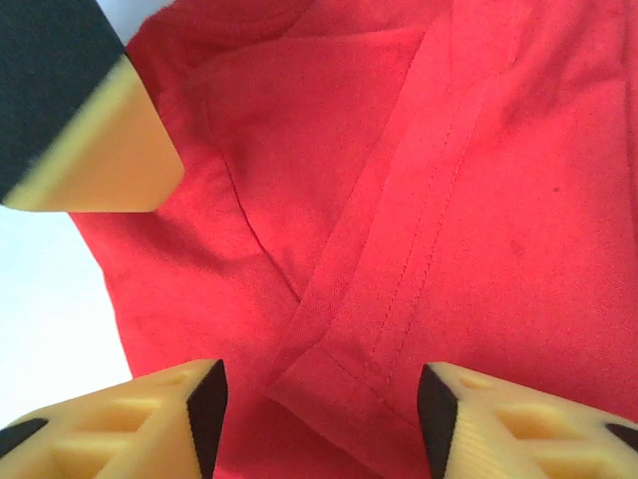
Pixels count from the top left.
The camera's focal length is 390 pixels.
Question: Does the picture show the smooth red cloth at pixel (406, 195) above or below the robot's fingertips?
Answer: above

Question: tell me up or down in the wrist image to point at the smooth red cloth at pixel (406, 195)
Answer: up

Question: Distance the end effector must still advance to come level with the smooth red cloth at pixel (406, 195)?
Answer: approximately 5.1 centimetres

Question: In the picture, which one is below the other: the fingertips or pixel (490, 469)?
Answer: pixel (490, 469)

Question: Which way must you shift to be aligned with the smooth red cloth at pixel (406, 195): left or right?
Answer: right

